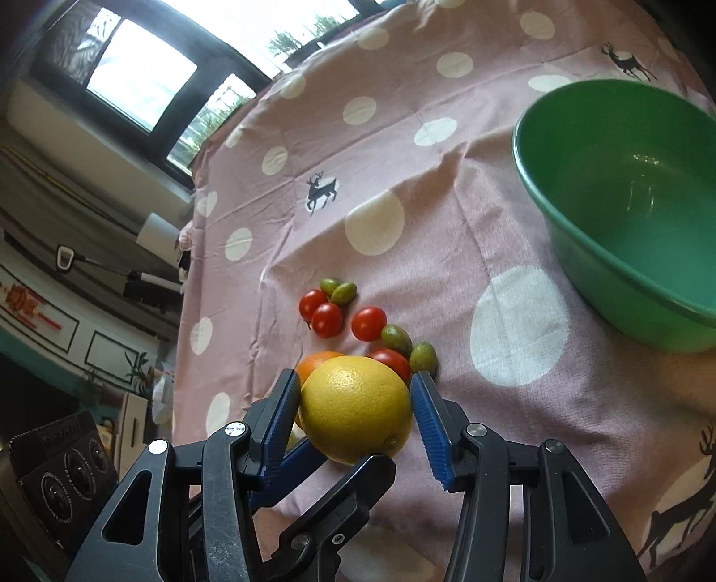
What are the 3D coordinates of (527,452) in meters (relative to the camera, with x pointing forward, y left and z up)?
(0.067, -0.055, -0.047)

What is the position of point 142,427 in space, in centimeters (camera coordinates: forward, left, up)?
(139.2, 153.8, -87.2)

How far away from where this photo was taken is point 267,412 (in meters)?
0.086

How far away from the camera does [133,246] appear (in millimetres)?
1097

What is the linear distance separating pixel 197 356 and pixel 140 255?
1180 mm

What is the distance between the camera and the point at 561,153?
13.9cm

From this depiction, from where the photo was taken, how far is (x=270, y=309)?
1.014 feet

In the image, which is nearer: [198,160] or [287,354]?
[287,354]

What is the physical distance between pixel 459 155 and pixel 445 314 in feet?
0.499

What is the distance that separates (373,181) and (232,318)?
0.300 metres

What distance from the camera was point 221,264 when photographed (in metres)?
0.487

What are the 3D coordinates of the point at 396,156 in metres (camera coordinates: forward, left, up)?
(0.336, -0.055, 0.205)

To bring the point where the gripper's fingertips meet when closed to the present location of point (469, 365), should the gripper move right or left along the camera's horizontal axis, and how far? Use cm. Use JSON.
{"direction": "right", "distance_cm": 6.7}

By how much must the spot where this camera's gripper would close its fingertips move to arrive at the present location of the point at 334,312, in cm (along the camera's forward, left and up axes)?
(12.0, 2.1, 3.1)

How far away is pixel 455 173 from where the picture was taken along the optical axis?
8.62 inches

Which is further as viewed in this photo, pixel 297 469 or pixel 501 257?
pixel 501 257

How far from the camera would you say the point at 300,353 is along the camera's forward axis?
279 mm

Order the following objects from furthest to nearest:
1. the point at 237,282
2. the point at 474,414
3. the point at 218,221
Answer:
the point at 218,221 > the point at 237,282 > the point at 474,414

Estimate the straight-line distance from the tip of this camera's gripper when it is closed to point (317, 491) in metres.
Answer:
0.106

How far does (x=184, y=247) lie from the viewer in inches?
27.89

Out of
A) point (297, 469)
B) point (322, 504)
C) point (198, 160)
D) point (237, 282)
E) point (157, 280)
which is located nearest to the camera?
point (322, 504)

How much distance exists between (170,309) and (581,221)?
1.584 m

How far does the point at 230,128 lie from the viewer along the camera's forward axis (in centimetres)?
56.2

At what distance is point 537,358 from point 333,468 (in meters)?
0.159

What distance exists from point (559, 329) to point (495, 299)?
0.162ft

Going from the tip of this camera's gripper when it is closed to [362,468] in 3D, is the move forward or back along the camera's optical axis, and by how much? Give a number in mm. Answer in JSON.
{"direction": "back", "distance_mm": 42}
